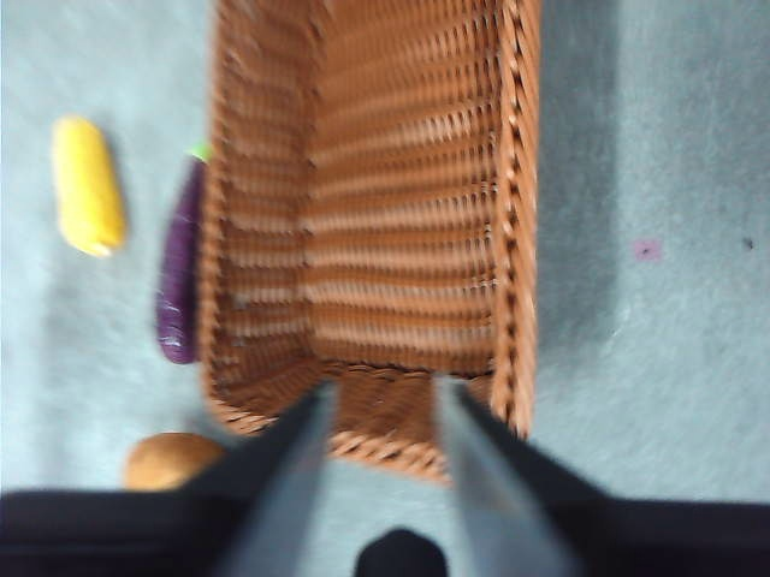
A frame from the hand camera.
The separation between the fingertips and the brown wicker basket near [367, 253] measures 19 centimeters.
To reach the small yellow vegetable near [92, 222], the hand has to go left.
Depth-wise, along the approach, the small yellow vegetable near [92, 222] lies in front of the fingers by 33 centimeters.
